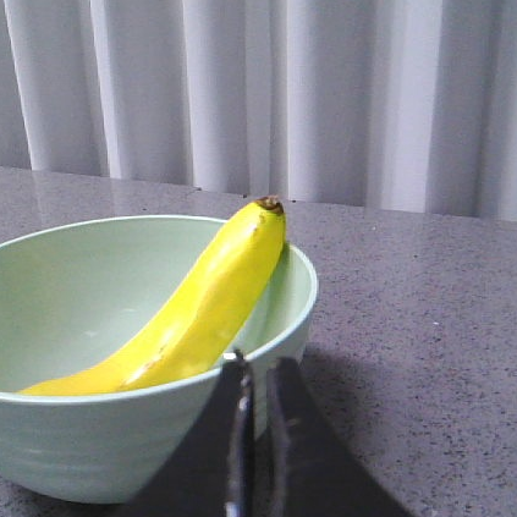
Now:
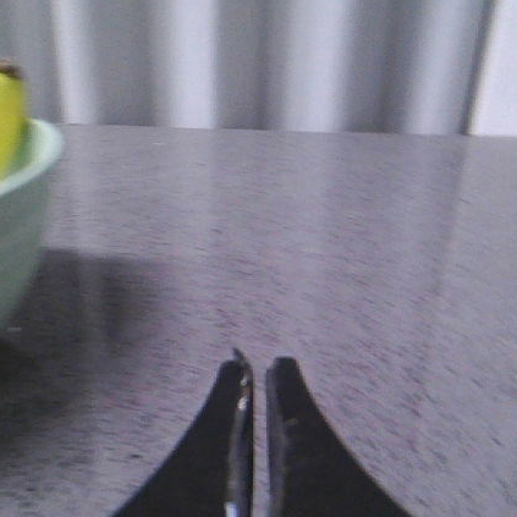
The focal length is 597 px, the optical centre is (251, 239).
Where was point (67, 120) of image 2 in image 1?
[286, 195]
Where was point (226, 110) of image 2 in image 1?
[439, 195]
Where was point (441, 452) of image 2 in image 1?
out of view
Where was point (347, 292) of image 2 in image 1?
out of view
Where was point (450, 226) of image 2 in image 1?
out of view
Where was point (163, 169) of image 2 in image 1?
[377, 259]
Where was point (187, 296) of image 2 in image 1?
[408, 412]
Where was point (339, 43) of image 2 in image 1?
out of view
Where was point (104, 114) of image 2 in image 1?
[320, 192]
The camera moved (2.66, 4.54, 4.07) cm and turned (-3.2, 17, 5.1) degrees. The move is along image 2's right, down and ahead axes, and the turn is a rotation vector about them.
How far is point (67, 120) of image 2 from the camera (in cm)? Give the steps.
Match in image 1: (286, 195)
Lens distortion: small
With the camera's turn undone = (286, 195) rotated by (3.2, -17, -5.1) degrees = (100, 164)
Shift in y = 164 − 120 = 44 px
Pixels from centre = 164 − 239 = -75 px
Depth = (focal length × move down − pixels from centre × move ahead) ÷ shift = (597 × 4.54 − (-75) × 4.07) ÷ 44 = (2710.38 − (-305.25)) ÷ 44 = 3015.63 ÷ 44 = 68.5 cm
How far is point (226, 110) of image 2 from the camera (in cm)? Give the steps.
Match in image 1: (439, 195)
Lens distortion: small
With the camera's turn undone = (439, 195) rotated by (3.2, -17, -5.1) degrees = (251, 156)
Shift in y = 156 − 110 = 46 px
Pixels from centre = 156 − 239 = -83 px
Depth = (focal length × move down − pixels from centre × move ahead) ÷ shift = (597 × 4.54 − (-83) × 4.07) ÷ 46 = (2710.38 − (-337.81)) ÷ 46 = 3048.19 ÷ 46 = 66.3 cm
